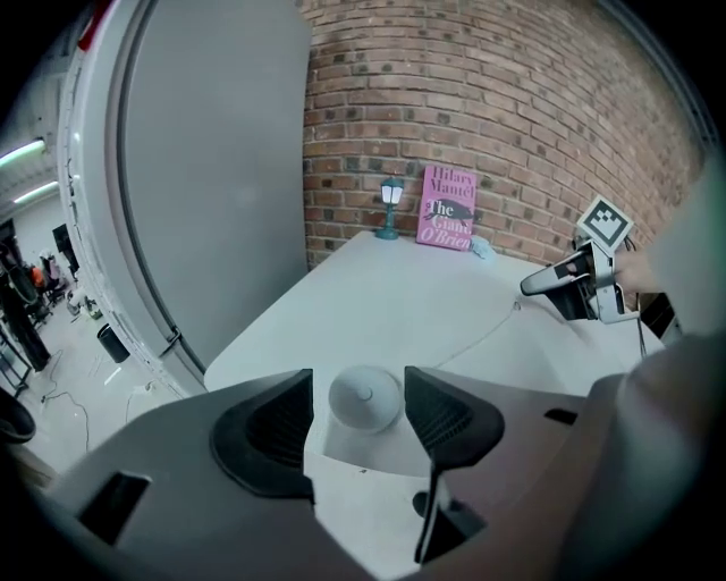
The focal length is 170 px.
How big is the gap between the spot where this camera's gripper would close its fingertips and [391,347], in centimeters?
6.3

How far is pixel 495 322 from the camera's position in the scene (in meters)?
0.21

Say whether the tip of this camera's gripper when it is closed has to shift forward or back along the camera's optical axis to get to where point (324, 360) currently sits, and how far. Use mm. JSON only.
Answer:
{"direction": "forward", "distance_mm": 39}

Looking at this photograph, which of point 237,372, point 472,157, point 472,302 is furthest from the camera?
point 472,157

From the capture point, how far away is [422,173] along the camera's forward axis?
468 mm

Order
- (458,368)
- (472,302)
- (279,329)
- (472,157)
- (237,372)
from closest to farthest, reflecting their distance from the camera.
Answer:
(237,372), (458,368), (279,329), (472,302), (472,157)

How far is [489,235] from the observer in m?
0.51

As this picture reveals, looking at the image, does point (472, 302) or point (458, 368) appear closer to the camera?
point (458, 368)

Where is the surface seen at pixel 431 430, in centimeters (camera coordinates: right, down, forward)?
(3.3, 6.7, 6.3)

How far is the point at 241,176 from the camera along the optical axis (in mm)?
269

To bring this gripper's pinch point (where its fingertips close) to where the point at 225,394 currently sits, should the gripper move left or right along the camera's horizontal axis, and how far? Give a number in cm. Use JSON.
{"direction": "left", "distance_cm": 5.9}

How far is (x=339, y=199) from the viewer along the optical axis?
0.57m

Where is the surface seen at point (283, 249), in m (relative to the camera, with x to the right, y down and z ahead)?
(-0.231, -0.113, 0.477)

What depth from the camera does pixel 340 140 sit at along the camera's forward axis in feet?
1.52

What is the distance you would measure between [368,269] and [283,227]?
30.5cm

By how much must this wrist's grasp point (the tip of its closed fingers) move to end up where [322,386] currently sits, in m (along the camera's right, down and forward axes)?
(-0.039, 0.028, 0.017)

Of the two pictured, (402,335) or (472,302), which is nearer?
(402,335)

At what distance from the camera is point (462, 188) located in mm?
424

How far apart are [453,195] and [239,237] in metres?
0.57

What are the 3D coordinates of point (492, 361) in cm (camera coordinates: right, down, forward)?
(14.3, 8.1, 15.1)

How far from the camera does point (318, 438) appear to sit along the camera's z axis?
93 millimetres

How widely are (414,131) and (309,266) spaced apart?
25.16 inches

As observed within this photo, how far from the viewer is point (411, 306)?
9.01 inches

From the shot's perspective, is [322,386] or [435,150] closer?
[322,386]

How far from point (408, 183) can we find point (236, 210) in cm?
49.1

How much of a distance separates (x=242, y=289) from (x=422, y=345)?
1.244 feet

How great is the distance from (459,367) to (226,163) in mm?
471
